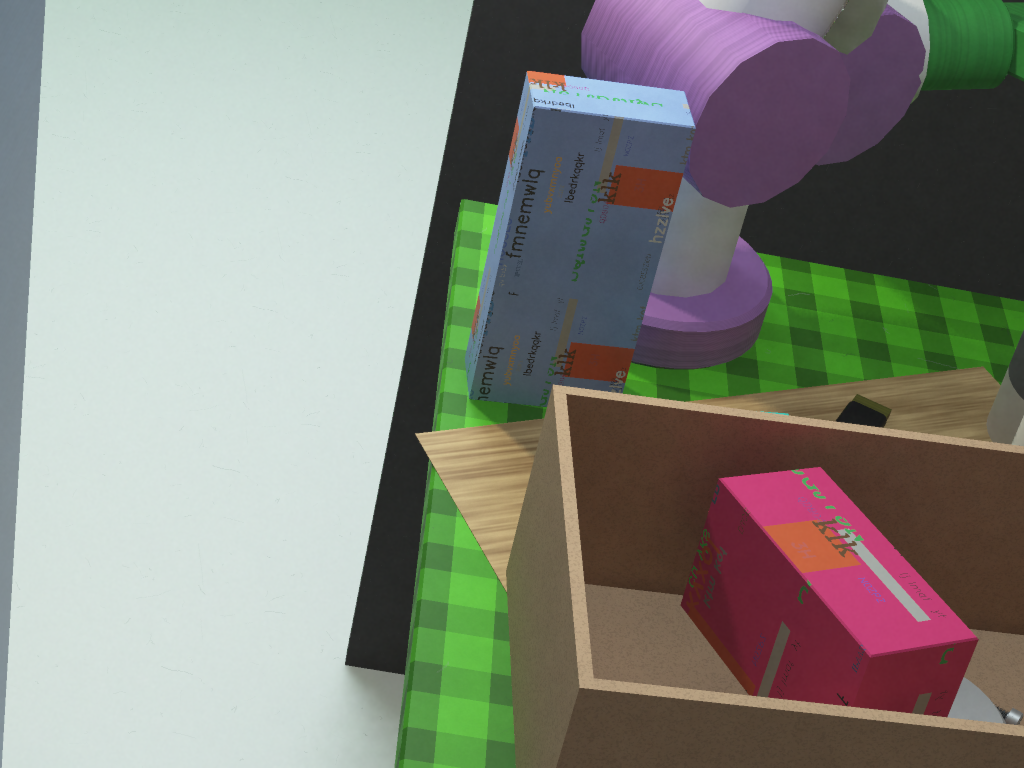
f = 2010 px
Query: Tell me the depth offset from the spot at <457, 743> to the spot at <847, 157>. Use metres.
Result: Depth difference is 0.37 metres.
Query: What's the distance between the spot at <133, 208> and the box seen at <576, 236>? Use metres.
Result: About 1.40 metres.
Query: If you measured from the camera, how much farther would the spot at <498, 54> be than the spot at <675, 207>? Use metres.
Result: Looks like 0.31 metres.
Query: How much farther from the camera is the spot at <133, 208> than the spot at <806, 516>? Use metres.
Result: 1.46 metres more distance.
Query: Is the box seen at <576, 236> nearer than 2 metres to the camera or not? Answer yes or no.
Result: yes
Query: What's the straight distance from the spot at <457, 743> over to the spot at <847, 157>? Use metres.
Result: It comes to 0.54 metres.
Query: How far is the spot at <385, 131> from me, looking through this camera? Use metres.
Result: 2.63 metres or so.
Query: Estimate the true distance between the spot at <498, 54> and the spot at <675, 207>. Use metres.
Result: 0.36 metres
